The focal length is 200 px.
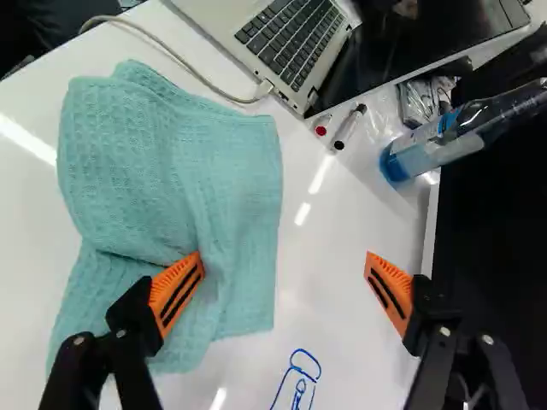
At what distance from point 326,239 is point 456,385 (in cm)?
20.0

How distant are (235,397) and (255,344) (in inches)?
1.66

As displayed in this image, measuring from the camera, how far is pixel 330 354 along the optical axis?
0.23 metres

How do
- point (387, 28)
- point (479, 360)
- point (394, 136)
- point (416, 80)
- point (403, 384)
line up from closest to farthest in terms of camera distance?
1. point (479, 360)
2. point (403, 384)
3. point (387, 28)
4. point (394, 136)
5. point (416, 80)

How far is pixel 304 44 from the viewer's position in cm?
31.7

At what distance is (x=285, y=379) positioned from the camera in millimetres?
199

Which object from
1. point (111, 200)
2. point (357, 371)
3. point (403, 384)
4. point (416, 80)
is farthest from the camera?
point (416, 80)

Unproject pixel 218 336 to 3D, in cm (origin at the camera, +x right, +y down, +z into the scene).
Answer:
(-5.5, 10.7, 17.7)

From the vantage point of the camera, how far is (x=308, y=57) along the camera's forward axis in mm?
314

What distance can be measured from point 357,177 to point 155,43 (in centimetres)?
30.5

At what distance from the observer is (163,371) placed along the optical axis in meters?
0.15

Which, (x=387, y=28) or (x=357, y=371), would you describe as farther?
(x=387, y=28)

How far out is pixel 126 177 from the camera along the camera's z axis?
0.14 meters

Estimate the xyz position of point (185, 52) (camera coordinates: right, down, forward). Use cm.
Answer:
(-10.8, -18.0, 22.7)

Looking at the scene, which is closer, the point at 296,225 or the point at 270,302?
the point at 270,302

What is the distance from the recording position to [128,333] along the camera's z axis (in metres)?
0.10

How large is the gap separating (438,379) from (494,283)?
0.23 metres

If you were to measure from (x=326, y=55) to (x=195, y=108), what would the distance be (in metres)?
0.27

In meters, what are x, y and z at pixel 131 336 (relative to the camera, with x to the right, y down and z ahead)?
(-0.075, 0.062, 0.101)

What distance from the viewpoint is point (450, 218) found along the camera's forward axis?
1.039 feet

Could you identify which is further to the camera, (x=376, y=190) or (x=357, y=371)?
(x=376, y=190)

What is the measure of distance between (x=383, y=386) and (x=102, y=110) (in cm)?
40.8

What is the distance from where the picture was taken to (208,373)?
6.67 inches
